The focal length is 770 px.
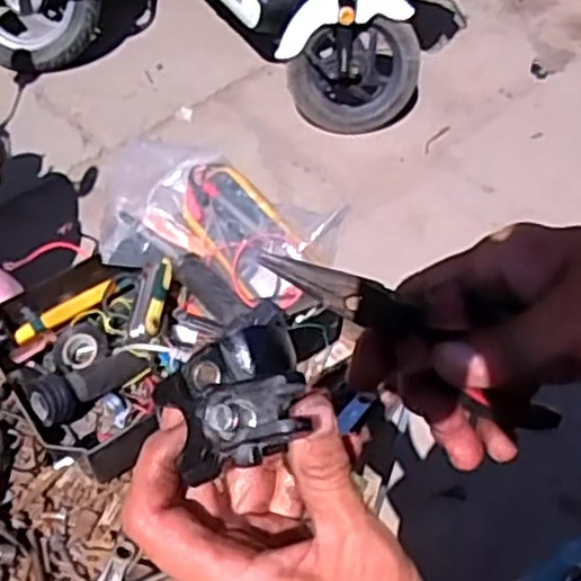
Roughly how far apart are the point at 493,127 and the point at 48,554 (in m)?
1.711

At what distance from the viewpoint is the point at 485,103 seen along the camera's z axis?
214.5 centimetres

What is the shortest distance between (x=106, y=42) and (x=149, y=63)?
6.84 inches

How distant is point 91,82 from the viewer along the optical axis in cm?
211.7

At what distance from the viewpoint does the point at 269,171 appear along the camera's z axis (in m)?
2.025

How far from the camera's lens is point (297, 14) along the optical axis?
1.931m

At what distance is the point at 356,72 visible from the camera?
77.38 inches

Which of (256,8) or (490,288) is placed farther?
(256,8)

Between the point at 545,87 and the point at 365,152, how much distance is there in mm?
559

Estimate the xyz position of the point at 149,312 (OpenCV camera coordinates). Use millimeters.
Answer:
(-147, 23, 791)

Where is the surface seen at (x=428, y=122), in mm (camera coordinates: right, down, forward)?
(367, -450, 2082)

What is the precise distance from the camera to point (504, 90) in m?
2.177

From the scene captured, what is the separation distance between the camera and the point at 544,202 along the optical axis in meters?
1.993

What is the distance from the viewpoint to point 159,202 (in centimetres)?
83.7

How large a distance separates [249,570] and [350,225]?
1.770m

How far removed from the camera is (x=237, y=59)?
218.9 cm

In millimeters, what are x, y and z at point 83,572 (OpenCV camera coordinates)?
(-195, 266, 712)

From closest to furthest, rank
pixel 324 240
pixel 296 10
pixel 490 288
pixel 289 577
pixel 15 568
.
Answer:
pixel 289 577
pixel 490 288
pixel 15 568
pixel 324 240
pixel 296 10

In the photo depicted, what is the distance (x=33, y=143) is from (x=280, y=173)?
651 millimetres

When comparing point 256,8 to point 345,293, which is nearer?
point 345,293

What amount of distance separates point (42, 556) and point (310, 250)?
0.398m

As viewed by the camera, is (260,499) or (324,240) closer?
(260,499)

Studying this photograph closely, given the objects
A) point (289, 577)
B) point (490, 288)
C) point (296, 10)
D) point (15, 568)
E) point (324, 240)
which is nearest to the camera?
point (289, 577)
